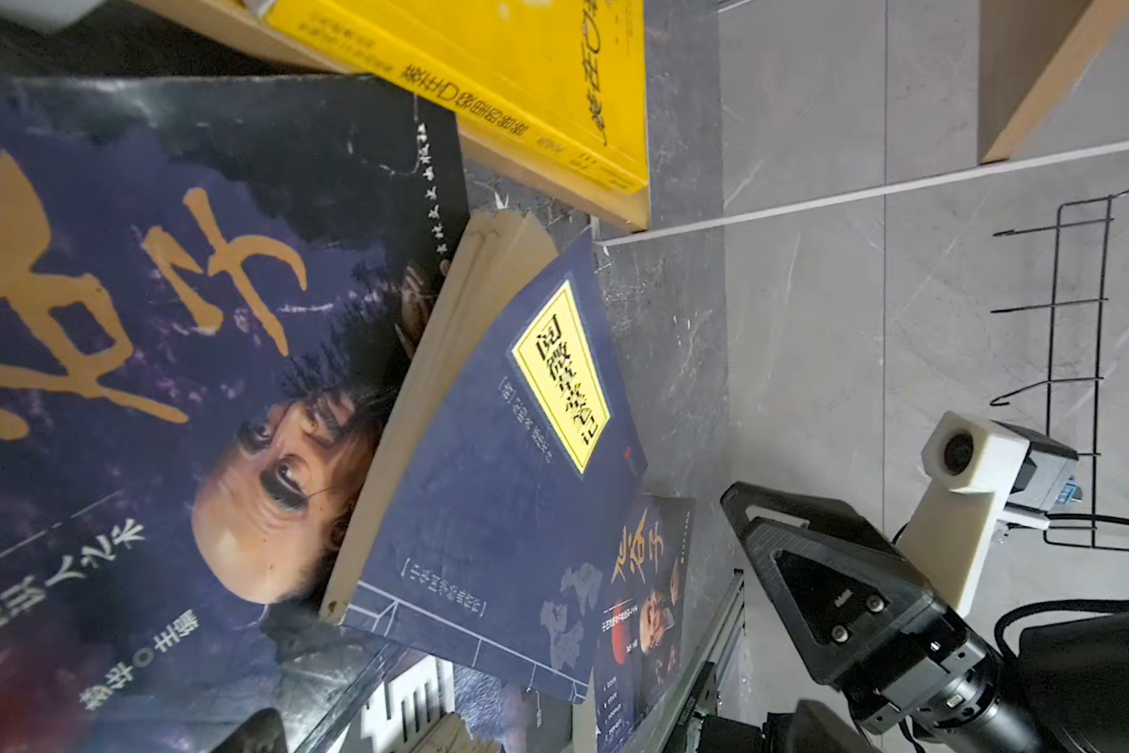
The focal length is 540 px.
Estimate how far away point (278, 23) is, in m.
0.115
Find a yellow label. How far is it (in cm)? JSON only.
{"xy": [550, 351], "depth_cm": 19.5}
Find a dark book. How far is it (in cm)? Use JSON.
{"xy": [635, 650], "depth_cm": 36.9}
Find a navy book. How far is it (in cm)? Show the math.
Position in the image: (496, 539)
Edges: (461, 664), (596, 281)
Size in pixels = √((596 - 461)² + (664 - 281)²) = 406 px
Real size ≈ 13.9 cm
Depth = focal length × real size / size in pixels = 540 × 13.9 / 406 = 18.5 cm
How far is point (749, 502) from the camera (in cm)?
29.5
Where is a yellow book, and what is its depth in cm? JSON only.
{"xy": [523, 49], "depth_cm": 18.1}
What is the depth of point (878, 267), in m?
0.667
